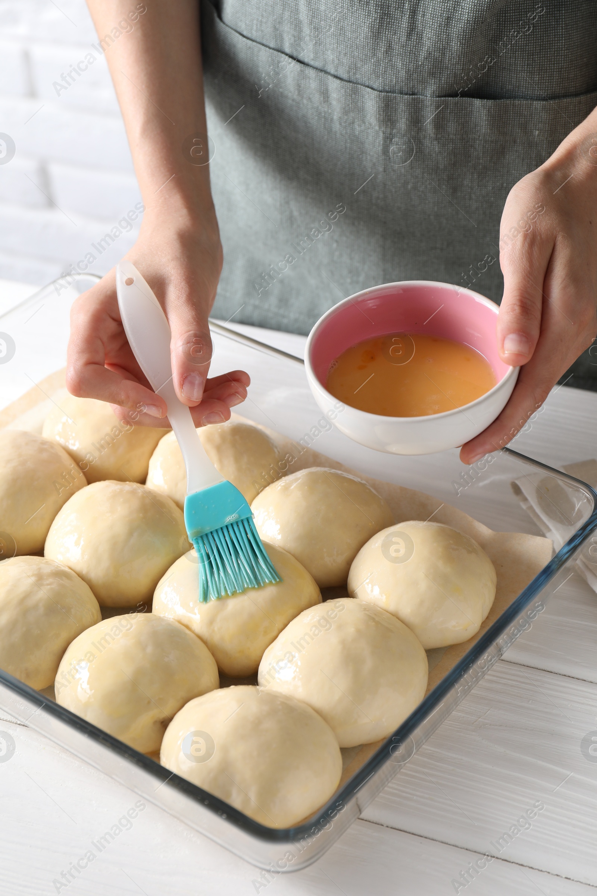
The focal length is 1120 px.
Query: How wide must the gripper open to fit around the pink and white bowl? Answer in cm. Just the number.
Result: 11
Query: Which of these two is the bigger thing: the white brush handle, the silicone basting brush?
Result: silicone basting brush
Query: What's the physical length of the glazed dough ball @ 255,753? Answer in cm. Just the number.
Result: 8
Query: What is the distance between the pink and white bowl @ 410,318 and the silicone basting brush @ 205,486, measured point to point? Answer in cm. Just the number.
Result: 14
